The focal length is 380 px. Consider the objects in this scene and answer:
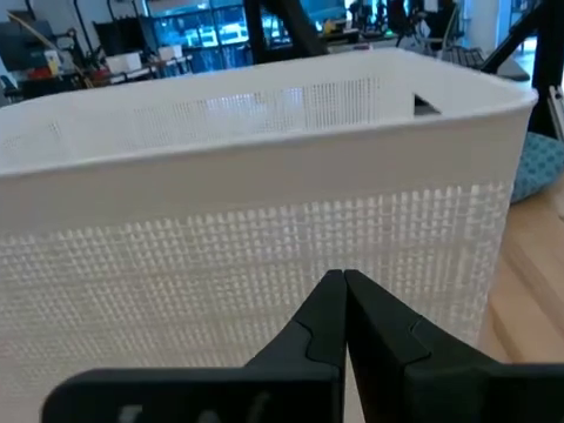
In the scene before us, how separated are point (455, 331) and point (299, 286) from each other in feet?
0.250

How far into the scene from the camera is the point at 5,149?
35.2 centimetres

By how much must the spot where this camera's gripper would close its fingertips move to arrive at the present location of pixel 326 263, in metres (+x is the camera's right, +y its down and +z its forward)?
(0.001, 0.000, 0.039)

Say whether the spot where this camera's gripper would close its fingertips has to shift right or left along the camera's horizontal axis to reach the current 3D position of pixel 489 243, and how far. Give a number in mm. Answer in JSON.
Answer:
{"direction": "right", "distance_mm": 63}

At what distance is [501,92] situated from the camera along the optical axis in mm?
142

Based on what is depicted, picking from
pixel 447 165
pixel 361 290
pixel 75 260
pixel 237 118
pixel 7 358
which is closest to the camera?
pixel 361 290

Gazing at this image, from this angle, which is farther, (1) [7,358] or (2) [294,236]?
(1) [7,358]

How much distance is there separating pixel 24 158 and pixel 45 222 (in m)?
0.278

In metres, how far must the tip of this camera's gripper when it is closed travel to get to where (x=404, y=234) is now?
0.044

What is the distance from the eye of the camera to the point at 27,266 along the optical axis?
155 millimetres

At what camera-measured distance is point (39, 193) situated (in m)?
0.138

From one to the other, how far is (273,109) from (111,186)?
283 millimetres

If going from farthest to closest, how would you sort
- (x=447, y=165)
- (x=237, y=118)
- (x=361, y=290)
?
(x=237, y=118) → (x=447, y=165) → (x=361, y=290)

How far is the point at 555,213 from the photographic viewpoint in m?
0.457

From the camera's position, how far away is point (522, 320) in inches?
12.37

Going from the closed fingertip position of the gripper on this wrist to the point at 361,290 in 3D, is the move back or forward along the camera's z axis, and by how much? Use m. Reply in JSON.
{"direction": "back", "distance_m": 0.020}

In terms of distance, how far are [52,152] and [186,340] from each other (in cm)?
32.4

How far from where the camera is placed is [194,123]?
409 millimetres

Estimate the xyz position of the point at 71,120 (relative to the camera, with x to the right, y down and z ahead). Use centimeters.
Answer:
(-22.3, -9.7, 41.6)

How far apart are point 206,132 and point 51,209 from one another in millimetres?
281

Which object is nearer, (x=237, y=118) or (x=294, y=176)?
(x=294, y=176)

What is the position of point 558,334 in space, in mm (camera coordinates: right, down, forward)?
(226, 100, 294)

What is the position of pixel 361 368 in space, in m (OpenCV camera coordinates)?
(0.018, 0.036, 0.085)

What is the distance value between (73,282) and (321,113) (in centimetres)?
29.6

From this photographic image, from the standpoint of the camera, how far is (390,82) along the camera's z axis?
0.342m

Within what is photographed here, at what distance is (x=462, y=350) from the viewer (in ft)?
0.196
